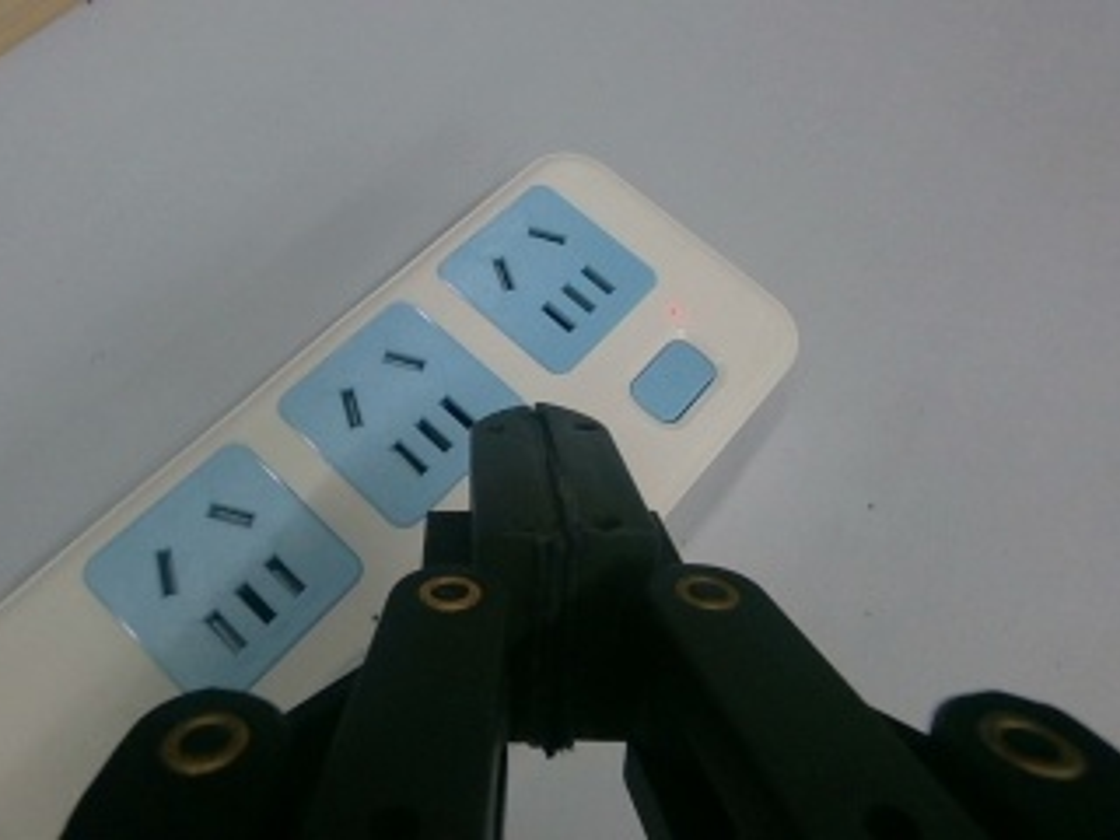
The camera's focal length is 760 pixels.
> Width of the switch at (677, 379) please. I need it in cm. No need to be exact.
about 1 cm
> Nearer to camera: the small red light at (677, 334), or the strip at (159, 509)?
the strip
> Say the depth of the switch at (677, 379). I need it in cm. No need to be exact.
about 15 cm
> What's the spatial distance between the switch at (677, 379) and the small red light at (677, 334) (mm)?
about 10 mm
